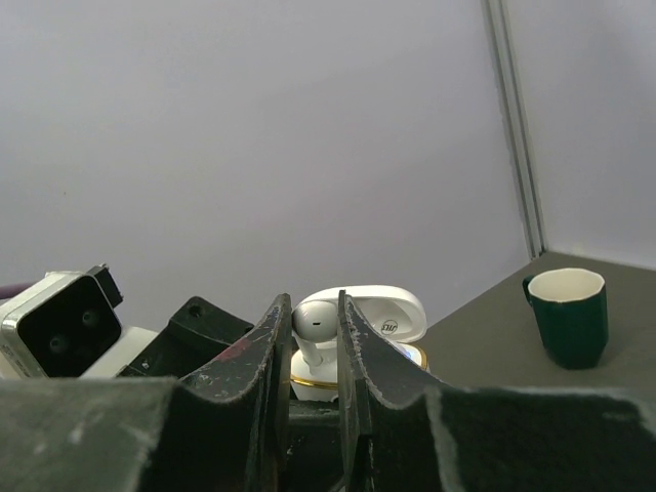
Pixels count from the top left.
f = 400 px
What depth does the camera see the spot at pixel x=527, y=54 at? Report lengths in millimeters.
716 mm.
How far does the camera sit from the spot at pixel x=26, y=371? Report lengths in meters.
0.174 m or so.
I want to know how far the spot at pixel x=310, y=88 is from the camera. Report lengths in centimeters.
Approximately 60.4 cm.
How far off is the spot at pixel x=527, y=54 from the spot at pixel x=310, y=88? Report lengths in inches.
Looks like 16.4 in.
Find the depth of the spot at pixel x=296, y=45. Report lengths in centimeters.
About 58.5 cm.
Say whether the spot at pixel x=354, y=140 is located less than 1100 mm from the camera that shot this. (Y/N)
Y
